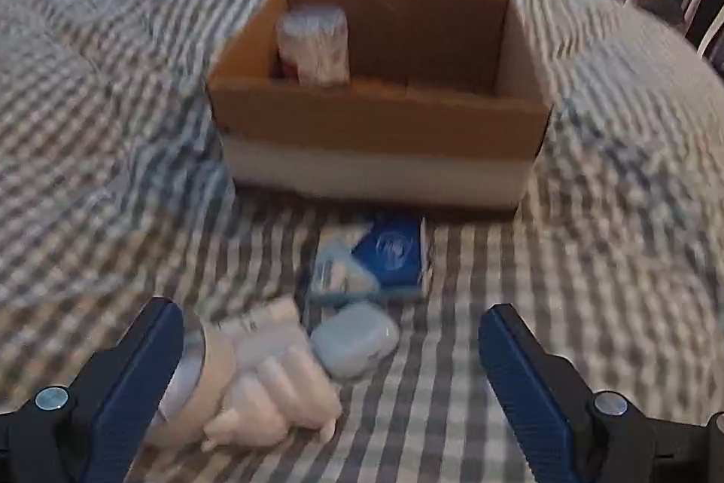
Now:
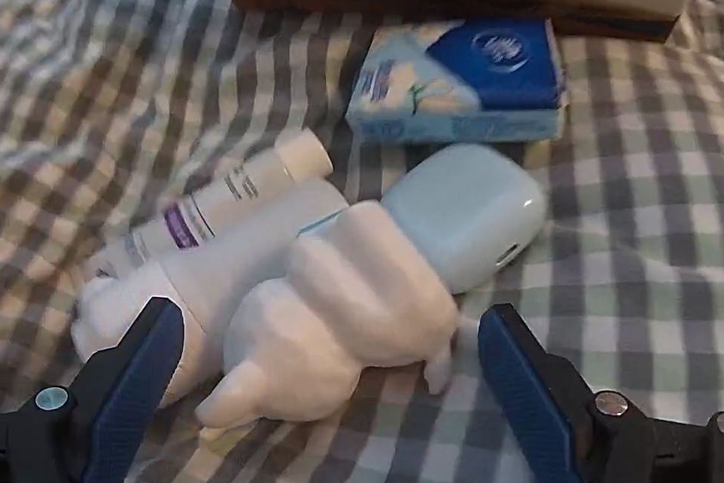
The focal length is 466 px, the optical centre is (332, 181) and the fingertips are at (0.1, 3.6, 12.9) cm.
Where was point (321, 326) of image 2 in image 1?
[267, 398]
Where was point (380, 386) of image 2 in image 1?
[306, 433]
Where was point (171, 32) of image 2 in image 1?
[195, 211]
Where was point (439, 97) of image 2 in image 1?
[359, 283]
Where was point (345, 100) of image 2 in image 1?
[305, 272]
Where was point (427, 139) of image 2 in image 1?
[346, 301]
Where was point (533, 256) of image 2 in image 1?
[397, 356]
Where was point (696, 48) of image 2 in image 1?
[538, 220]
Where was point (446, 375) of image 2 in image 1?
[332, 434]
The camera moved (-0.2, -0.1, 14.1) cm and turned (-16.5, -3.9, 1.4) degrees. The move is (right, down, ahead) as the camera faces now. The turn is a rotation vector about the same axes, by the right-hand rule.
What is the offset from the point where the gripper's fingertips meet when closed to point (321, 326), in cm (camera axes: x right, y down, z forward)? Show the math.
Match in image 1: (267, 398)
Lens distortion: too large to triangulate
Depth: about 10.3 cm
Right of the camera = (x - centre x) * depth / focal length = (321 - 332) * 10.3 / 466 = -0.2 cm
Down from the camera = (y - centre y) * depth / focal length = (326 - 181) * 10.3 / 466 = 3.2 cm
Offset = (right, down, depth) - fingertips = (-0.2, 3.2, 10.3) - (0.1, 3.6, 12.9) = (-0.3, -0.4, -2.6) cm
Between the fingers? yes
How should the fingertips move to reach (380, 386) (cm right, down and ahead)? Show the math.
Match in image 1: (306, 433)
Lens distortion: too large to triangulate
Depth: about 11.9 cm
Right of the camera: about 1.3 cm
Down from the camera: about 5.6 cm
Offset = (right, down, depth) - fingertips = (1.3, 5.6, 11.9) - (0.1, 3.6, 12.9) = (1.2, 2.0, -1.0) cm
Between the fingers? maybe
